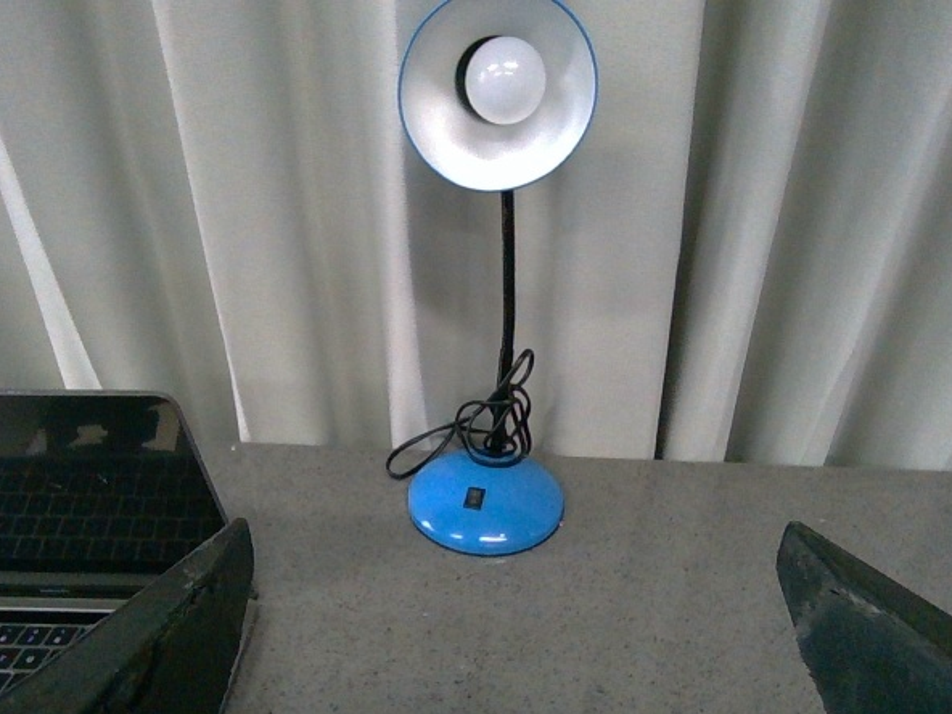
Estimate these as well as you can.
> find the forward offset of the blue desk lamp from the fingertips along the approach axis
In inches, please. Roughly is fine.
13
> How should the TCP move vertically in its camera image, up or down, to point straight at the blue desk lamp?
up
